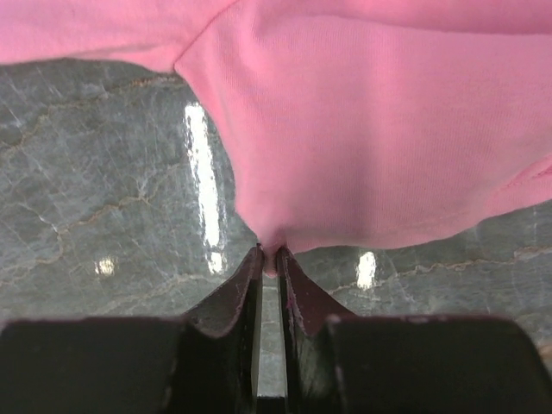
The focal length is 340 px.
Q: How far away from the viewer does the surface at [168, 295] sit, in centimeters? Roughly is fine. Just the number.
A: 17
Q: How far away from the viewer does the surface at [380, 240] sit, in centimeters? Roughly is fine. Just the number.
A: 15
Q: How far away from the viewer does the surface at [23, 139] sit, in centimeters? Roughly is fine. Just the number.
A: 16
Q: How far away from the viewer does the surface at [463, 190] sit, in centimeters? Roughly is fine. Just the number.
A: 14
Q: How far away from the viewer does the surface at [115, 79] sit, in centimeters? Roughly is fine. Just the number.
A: 14
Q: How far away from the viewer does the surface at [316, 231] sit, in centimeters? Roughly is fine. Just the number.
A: 15
